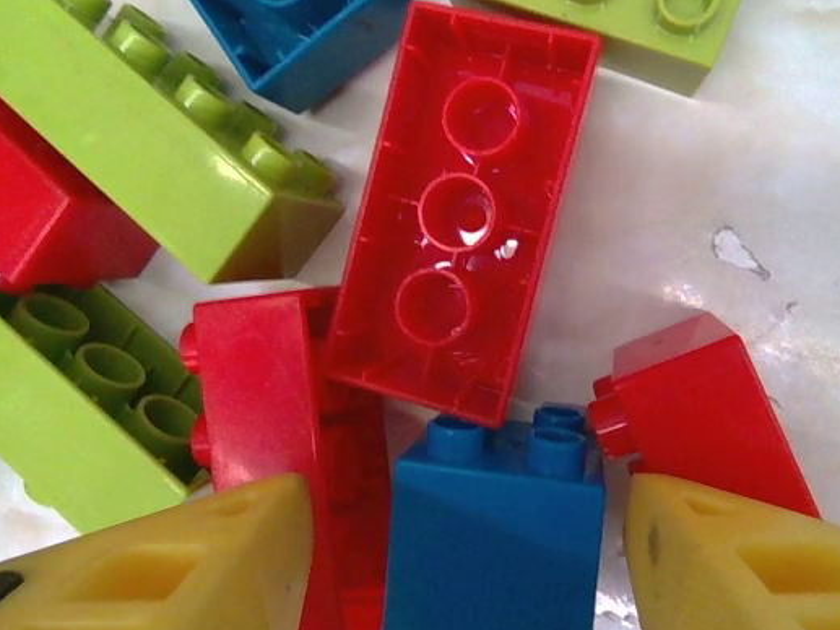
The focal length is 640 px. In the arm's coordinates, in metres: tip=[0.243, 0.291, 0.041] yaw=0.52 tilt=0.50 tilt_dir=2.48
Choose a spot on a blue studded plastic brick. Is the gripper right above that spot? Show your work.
Blue studded plastic brick: pixel (496, 522)
Spot straight below the gripper: (470, 506)
Error right in the picture ≈ 0.004 m
Error up in the picture ≈ -0.001 m
Picture right, in the arm's axes = (cos(yaw), sin(yaw)) = (cos(0.52), sin(0.52)) = (0.868, 0.497)
Picture up, in the arm's axes = (-sin(yaw), cos(yaw)) = (-0.497, 0.868)
Move = error right * picture right + error up * picture up = 0.004 * (0.868, 0.497) + (-0.001) * (-0.497, 0.868) = (0.004, 0.001) m
Goal = tip + move = (0.243, 0.291) + (0.004, 0.001) = (0.247, 0.292) m
Length of the move = sqrt(0.004^2 + 0.001^2) = 0.004 m
Lined up (within 0.02 m)? 0.004 < 0.02, so yes
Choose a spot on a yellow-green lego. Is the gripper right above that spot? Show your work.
Yellow-green lego: pixel (138, 116)
Spot straight below the gripper: (470, 506)
Error right in the picture ≈ -0.055 m
Error up in the picture ≈ 0.060 m
Picture right, in the arm's axes = (cos(yaw), sin(yaw)) = (cos(0.52), sin(0.52)) = (0.868, 0.497)
Picture up, in the arm's axes = (-sin(yaw), cos(yaw)) = (-0.497, 0.868)
Move = error right * picture right + error up * picture up = -0.055 * (0.868, 0.497) + 0.060 * (-0.497, 0.868) = (-0.078, 0.025) m
Goal = tip + move = (0.243, 0.291) + (-0.078, 0.025) = (0.165, 0.316) m
Length of the move = sqrt((-0.078)^2 + 0.025^2) = 0.082 m
Lined up (within 0.02 m)? 0.082 >= 0.02, so no
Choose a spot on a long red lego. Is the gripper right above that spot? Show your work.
Long red lego: pixel (489, 88)
Spot straight below the gripper: (470, 506)
Error right in the picture ≈ 0.001 m
Error up in the picture ≈ 0.065 m
Picture right, in the arm's axes = (cos(yaw), sin(yaw)) = (cos(0.52), sin(0.52)) = (0.868, 0.497)
Picture up, in the arm's axes = (-sin(yaw), cos(yaw)) = (-0.497, 0.868)
Move = error right * picture right + error up * picture up = 0.001 * (0.868, 0.497) + 0.065 * (-0.497, 0.868) = (-0.031, 0.057) m
Goal = tip + move = (0.243, 0.291) + (-0.031, 0.057) = (0.212, 0.348) m
Length of the move = sqrt((-0.031)^2 + 0.057^2) = 0.065 m
Lined up (within 0.02 m)? 0.065 >= 0.02, so no
